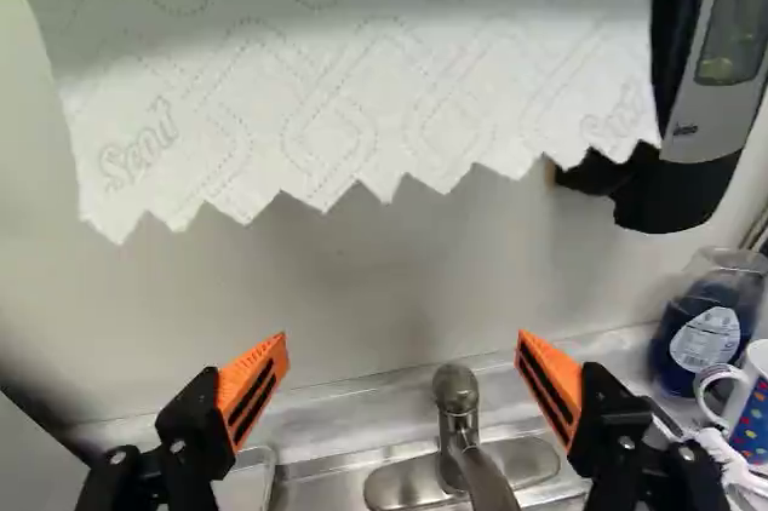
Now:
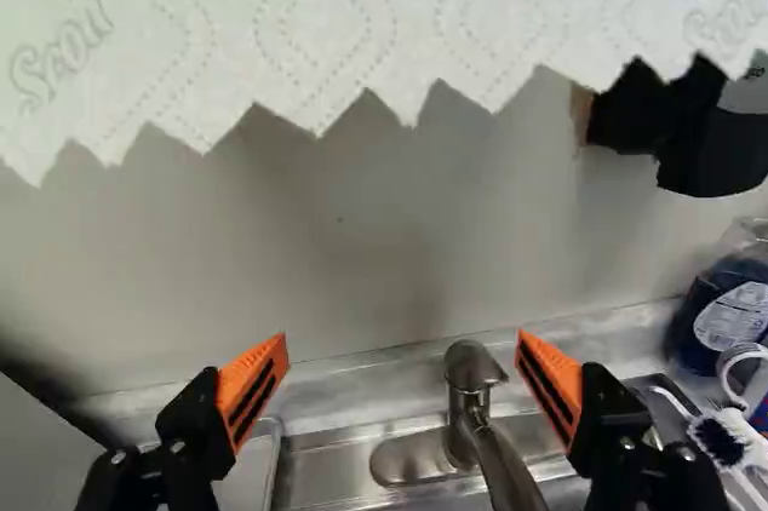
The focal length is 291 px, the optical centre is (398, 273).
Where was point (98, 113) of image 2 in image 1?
[167, 193]
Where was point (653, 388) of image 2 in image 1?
hidden
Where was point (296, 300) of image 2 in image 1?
[294, 328]
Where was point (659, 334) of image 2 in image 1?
[640, 357]
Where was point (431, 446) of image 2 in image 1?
[427, 471]
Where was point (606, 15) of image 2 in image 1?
[522, 125]
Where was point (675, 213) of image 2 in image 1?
[642, 244]
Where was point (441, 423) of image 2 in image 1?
[433, 448]
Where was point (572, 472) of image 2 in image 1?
[560, 495]
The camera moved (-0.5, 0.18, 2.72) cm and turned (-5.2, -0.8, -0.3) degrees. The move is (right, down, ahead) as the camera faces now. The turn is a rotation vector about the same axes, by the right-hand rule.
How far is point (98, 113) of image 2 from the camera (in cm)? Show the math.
Match in image 1: (167, 193)
Lens distortion: too large to triangulate
Depth ≈ 6.3 cm
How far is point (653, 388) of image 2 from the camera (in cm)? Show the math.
Match in image 1: hidden, so can't triangulate
Depth ≈ 41.3 cm
